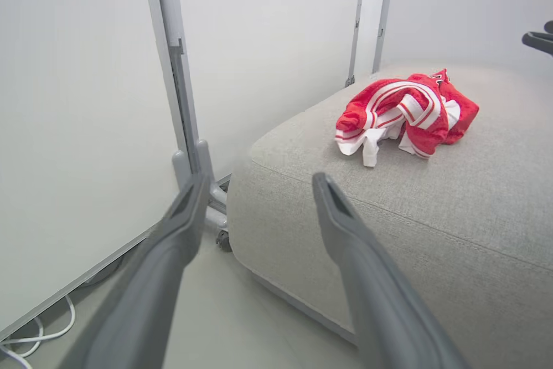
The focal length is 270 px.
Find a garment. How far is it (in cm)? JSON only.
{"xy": [415, 109], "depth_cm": 34.4}
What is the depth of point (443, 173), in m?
0.350
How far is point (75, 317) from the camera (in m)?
0.557
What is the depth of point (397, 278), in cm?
6.1
